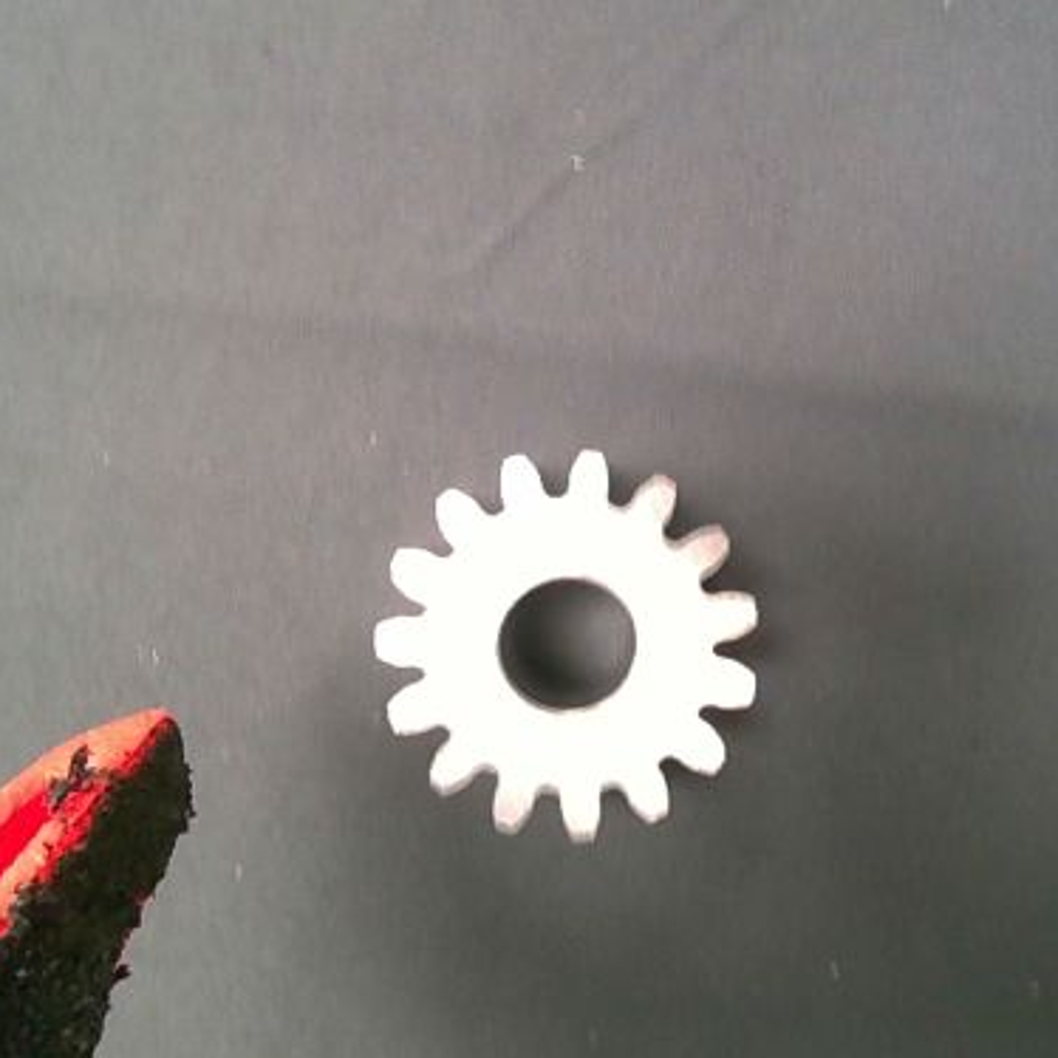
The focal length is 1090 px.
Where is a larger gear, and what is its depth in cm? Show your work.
Location: (572, 533)
Opposite edges: (374, 638), (713, 650)
Apparent size = sqrt((713 - 374)**2 + (650 - 638)**2) = 339 px
Real size ~ 3.9 cm
Depth = focal length * real size / apparent size = 1090 * 3.9 / 339 = 12.5 cm
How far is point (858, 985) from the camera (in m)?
0.143
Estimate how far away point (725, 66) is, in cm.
14.5
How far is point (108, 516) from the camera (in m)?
0.143
